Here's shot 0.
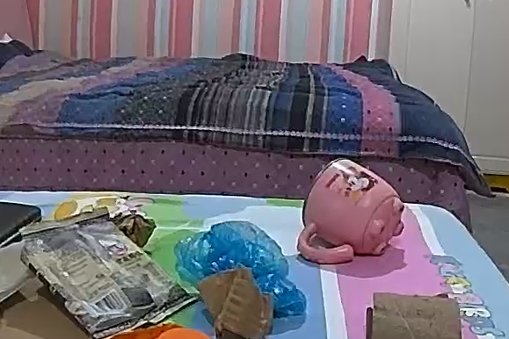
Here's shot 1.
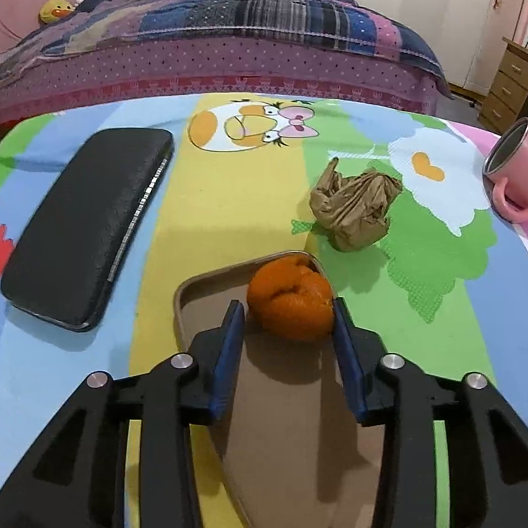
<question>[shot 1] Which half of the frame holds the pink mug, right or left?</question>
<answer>right</answer>
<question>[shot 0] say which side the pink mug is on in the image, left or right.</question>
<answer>right</answer>
